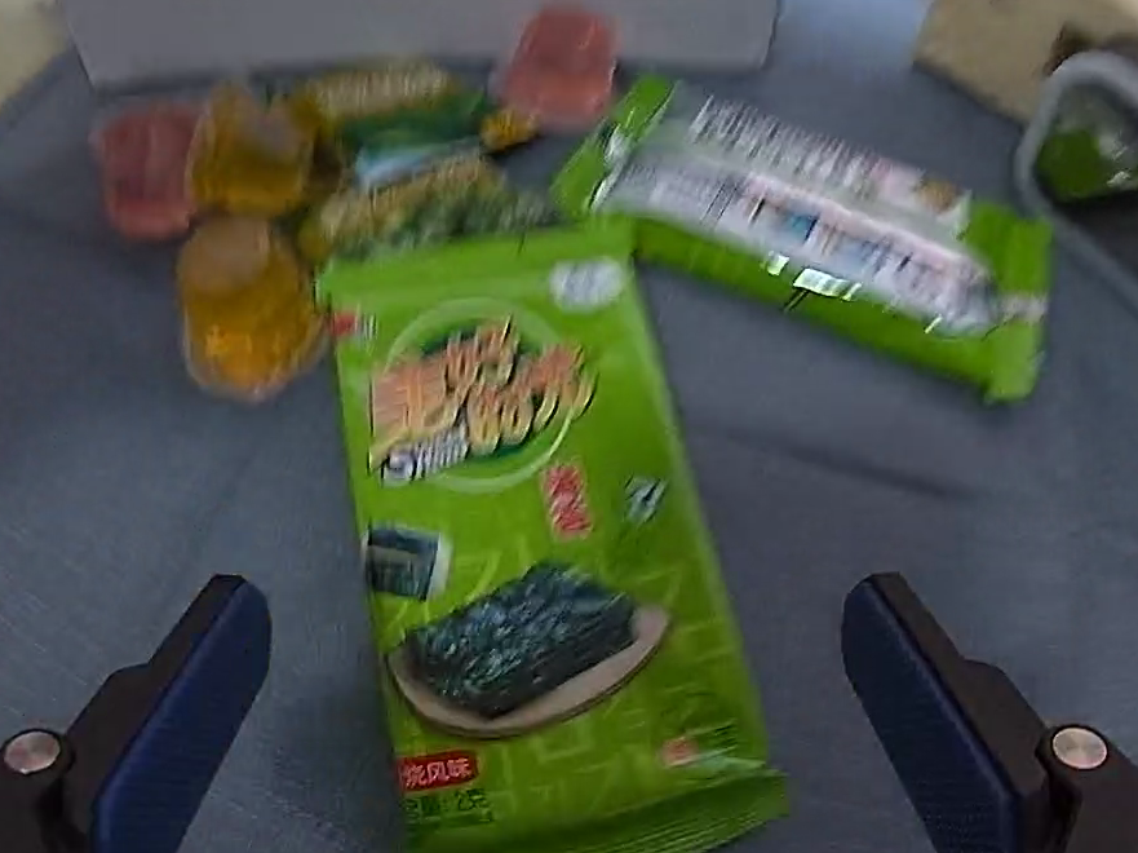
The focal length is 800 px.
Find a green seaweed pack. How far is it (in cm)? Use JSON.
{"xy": [572, 708], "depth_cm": 14.1}
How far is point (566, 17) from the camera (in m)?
0.248
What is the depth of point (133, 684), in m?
0.080
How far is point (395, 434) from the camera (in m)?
0.167
